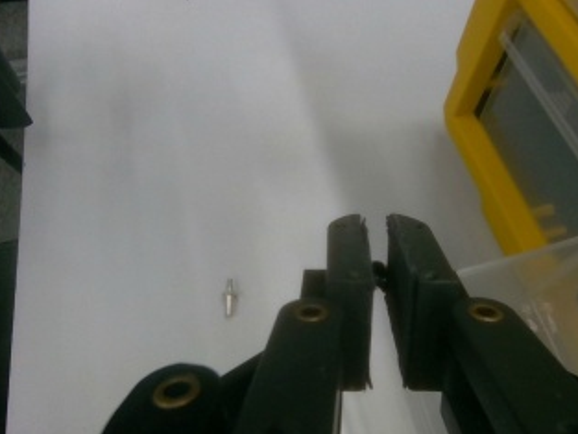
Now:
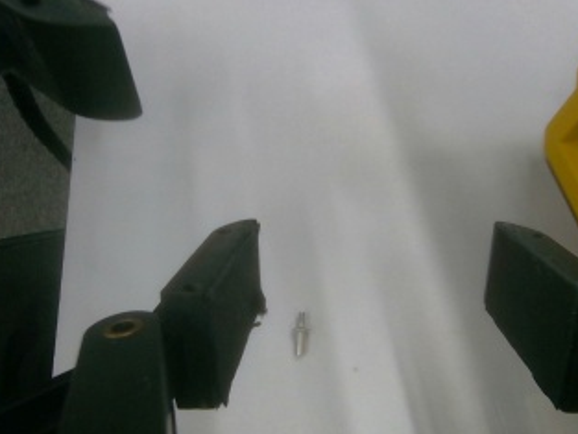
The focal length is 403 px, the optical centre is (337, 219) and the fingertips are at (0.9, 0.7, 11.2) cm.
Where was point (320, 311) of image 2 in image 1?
[247, 277]
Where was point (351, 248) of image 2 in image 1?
[274, 222]
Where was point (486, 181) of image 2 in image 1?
[397, 158]
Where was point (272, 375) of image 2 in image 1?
[205, 334]
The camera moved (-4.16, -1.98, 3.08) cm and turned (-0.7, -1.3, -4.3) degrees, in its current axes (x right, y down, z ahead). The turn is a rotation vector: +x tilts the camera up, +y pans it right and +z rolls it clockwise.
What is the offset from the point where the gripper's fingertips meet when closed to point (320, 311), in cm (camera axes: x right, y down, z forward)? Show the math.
In image 1: (247, 277)
Lens distortion: small
Without the rotation = (247, 277) rotated by (0.7, 1.3, 4.3) degrees = (253, 265)
Shift in x = 253 - 320 = -67 px
Pixels from centre = 253 - 337 = -84 px
Depth = (focal length * move right - pixels from centre * move ahead) / shift = (403 * (-4.16) - (-84) * 3.08) / (-67) = (-1676.48 - (-258.72)) / (-67) = -1417.76 / (-67) = 21.2 cm
Right of the camera = (x - centre x) * depth / focal length = (320 - 337) * 21.2 / 403 = -0.9 cm
Down from the camera = (y - centre y) * depth / focal length = (311 - 219) * 21.2 / 403 = 4.8 cm
From the fingertips = (right, down, depth) - fingertips = (-0.9, 4.8, 21.2) - (0.9, 0.7, 11.2) = (-1.8, 4.1, 10.0) cm
If I closed now, would that point be between the fingertips? no
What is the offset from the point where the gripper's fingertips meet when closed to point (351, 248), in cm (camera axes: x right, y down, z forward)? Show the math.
In image 1: (274, 222)
Lens distortion: small
Without the rotation = (274, 222) rotated by (0.7, 1.3, 4.3) degrees = (283, 213)
Shift in x = 283 - 351 = -68 px
Pixels from centre = 283 - 337 = -54 px
Depth = (focal length * move right - pixels from centre * move ahead) / shift = (403 * (-4.16) - (-54) * 3.08) / (-68) = (-1676.48 - (-166.32)) / (-68) = -1510.16 / (-68) = 22.2 cm
Right of the camera = (x - centre x) * depth / focal length = (351 - 337) * 22.2 / 403 = 0.8 cm
Down from the camera = (y - centre y) * depth / focal length = (248 - 219) * 22.2 / 403 = 1.6 cm
From the fingertips = (right, down, depth) - fingertips = (0.8, 1.6, 22.2) - (0.9, 0.7, 11.2) = (-0.1, 0.9, 11.0) cm
If I closed now, would that point be between the fingertips? no
